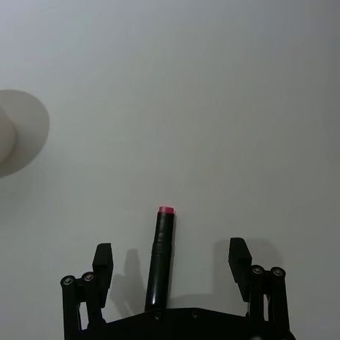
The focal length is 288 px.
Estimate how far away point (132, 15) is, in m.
0.32
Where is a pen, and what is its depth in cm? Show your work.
Pixel: (159, 256)
Opposite edges: (151, 258), (172, 261)
Apparent span = √((172 - 151)² + (261 - 258)²) = 21 px
Actual span ≈ 1.6 cm
Distance from the camera = focal length × actual span / apparent span = 288 × 1.6 / 21 = 21.9 cm
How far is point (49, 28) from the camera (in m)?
0.32
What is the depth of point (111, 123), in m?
0.27
